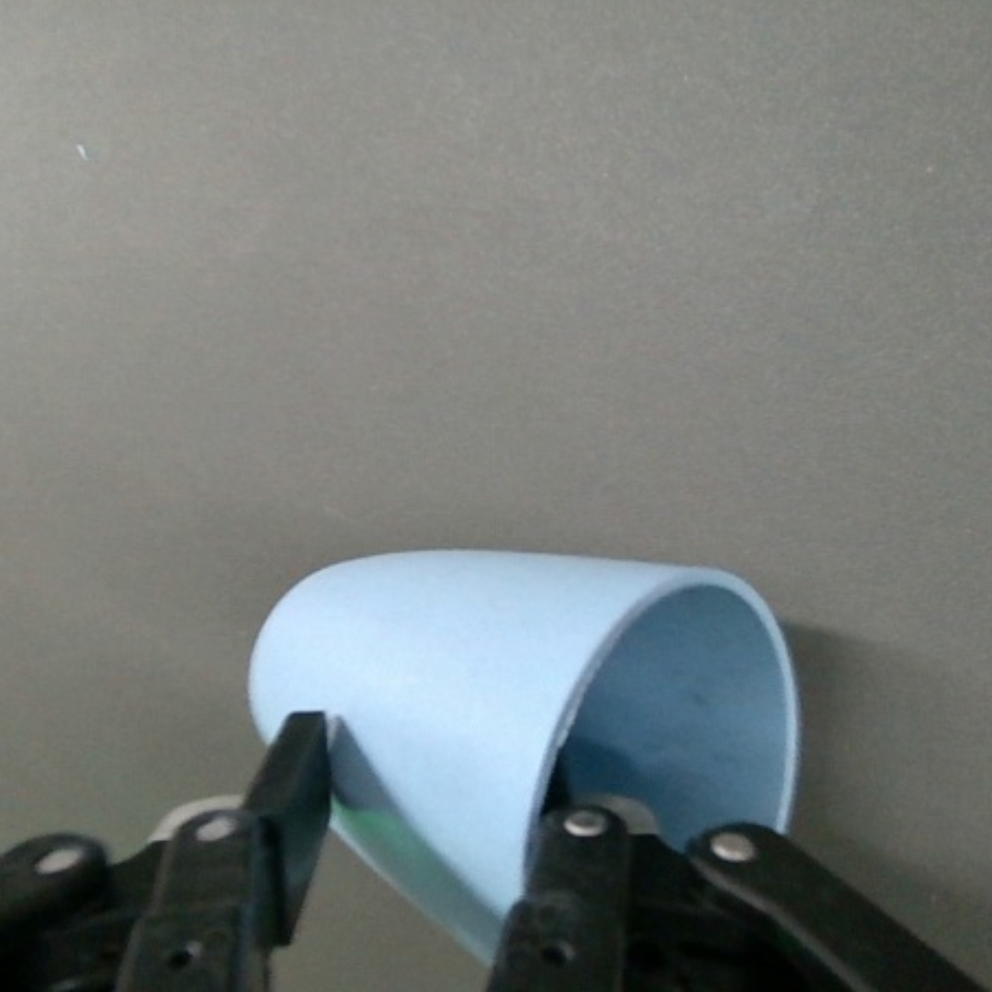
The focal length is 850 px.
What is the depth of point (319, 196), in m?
0.256
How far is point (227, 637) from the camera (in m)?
0.279
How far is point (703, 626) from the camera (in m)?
0.162
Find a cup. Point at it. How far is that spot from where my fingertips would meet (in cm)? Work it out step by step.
Where the fingertips would meet: pixel (423, 796), depth ≈ 16.4 cm
Cup: pixel (472, 674), depth ≈ 13.3 cm
Ahead = object depth − fingertip depth = 13.3 − 16.4 = -3.1 cm
Right of the fingertips ≈ 1.0 cm
Down from the fingertips ≈ -3.1 cm
Distance = √(ahead² + right² + down²) = √((-3.1)² + 1.0² + (-3.1)²) = 4.5 cm
